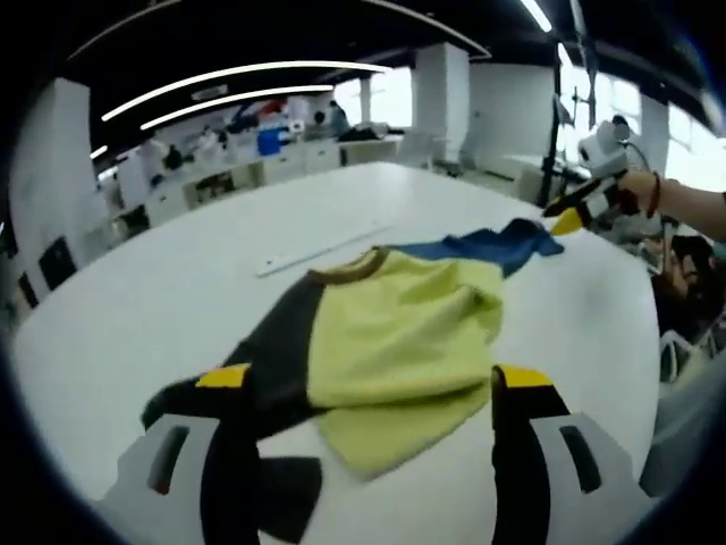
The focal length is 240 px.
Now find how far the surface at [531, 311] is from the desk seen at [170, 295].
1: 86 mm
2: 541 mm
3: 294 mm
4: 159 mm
2
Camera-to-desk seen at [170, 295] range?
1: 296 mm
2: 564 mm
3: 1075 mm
1
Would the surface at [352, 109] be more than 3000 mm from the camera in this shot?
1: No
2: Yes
2
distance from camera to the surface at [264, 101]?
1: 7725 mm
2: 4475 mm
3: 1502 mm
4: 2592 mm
2
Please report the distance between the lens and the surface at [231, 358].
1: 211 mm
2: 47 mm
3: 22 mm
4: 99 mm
1
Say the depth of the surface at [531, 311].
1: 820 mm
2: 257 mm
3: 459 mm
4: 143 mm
2
